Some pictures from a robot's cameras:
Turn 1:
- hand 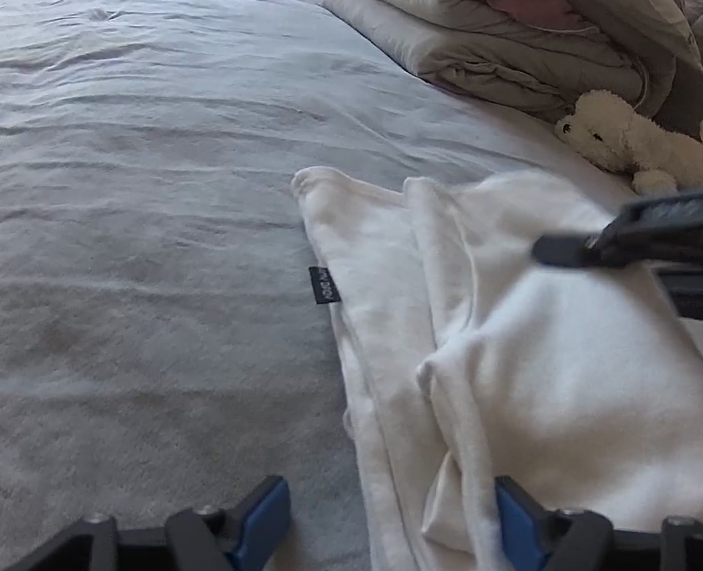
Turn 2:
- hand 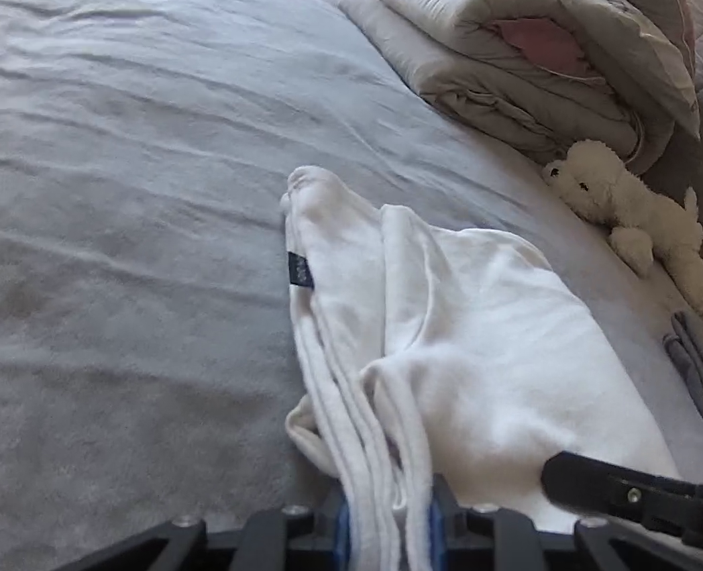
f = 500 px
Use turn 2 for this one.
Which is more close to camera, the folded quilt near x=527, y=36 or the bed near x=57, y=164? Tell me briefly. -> The bed, it seems.
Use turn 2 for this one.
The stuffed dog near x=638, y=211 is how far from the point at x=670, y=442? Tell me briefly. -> Around 39.6 cm.
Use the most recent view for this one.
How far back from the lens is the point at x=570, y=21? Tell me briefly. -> It's roughly 62.6 cm from the lens.
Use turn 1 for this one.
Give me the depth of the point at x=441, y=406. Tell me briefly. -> I'd say 15.8 cm.
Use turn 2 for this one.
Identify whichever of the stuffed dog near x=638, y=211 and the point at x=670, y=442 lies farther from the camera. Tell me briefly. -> That would be the stuffed dog near x=638, y=211.
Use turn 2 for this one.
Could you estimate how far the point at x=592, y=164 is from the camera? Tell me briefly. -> The point at x=592, y=164 sits about 62.9 cm away.
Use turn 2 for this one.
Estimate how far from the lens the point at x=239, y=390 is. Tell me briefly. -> 18.1 cm or so.
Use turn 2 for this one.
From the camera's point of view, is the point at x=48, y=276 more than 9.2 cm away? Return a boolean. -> true
